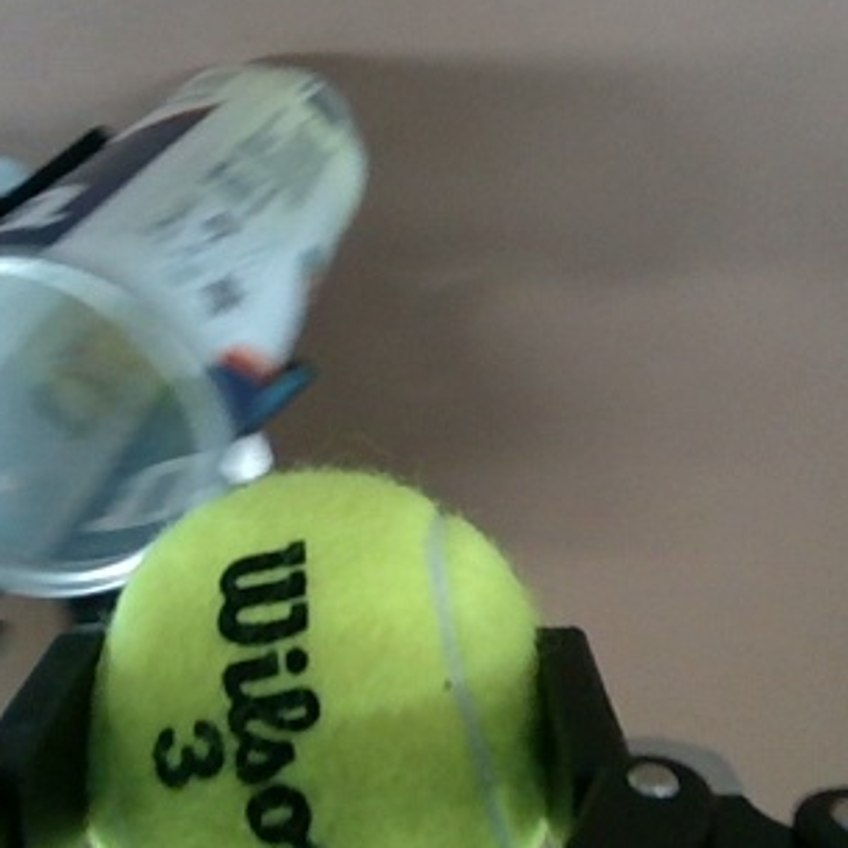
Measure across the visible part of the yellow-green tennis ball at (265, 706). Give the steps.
Physical size ≈ 5.7 cm
Edge pixels: (95, 706), (535, 706)
Size in pixels = 535 - 95 = 440 px
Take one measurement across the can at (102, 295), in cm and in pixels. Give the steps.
Physical size ≈ 7.2 cm
Edge pixels: (35, 199), (222, 465)
Size in pixels = √((222 - 35)² + (465 - 199)²) = 325 px
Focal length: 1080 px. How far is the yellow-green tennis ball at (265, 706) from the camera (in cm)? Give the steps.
Depth = focal length × physical size / size in pixels = 1080 × 5.7 / 440 = 14.0 cm
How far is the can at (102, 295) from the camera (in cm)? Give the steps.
Depth = focal length × physical size / size in pixels = 1080 × 7.2 / 325 = 23.9 cm
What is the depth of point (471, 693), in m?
0.133
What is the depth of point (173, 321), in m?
0.219
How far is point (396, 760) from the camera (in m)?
0.128
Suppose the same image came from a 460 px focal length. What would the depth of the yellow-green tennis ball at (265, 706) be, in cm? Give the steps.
Depth = focal length × physical size / size in pixels = 460 × 5.7 / 440 = 6.0 cm
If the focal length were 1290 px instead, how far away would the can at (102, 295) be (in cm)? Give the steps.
Depth = focal length × physical size / size in pixels = 1290 × 7.2 / 325 = 28.6 cm
